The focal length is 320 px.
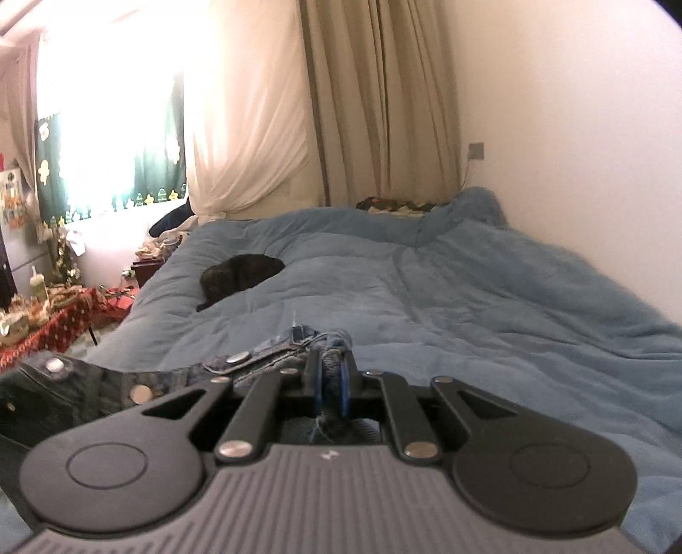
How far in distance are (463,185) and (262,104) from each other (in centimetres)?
125.5

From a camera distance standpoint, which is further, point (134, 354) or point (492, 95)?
point (492, 95)

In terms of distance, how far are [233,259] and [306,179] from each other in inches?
29.35

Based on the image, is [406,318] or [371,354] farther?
[406,318]

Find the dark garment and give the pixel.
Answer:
(239,277)

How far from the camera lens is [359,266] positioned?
41.76 inches

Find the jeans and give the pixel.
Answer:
(273,362)

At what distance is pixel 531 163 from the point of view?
1.000 meters

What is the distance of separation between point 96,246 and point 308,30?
87.01 inches

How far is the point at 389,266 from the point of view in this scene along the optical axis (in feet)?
3.719

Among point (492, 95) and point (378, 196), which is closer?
point (492, 95)

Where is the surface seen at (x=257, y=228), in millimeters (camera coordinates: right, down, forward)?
(-364, -273, 1546)

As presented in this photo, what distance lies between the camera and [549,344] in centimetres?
59.4

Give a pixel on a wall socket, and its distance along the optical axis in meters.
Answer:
(476, 150), 1.429 meters

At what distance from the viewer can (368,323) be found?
26.77 inches

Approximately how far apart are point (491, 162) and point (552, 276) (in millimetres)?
820

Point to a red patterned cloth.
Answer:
[47,324]

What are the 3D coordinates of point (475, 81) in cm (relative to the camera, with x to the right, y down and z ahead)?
(73.8, -102.7, 126.0)

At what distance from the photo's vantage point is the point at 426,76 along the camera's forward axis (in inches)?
58.00

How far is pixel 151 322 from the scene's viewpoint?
0.874 meters

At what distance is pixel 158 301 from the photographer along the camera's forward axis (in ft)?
3.370

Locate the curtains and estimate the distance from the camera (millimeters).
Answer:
[384, 107], 1574 millimeters
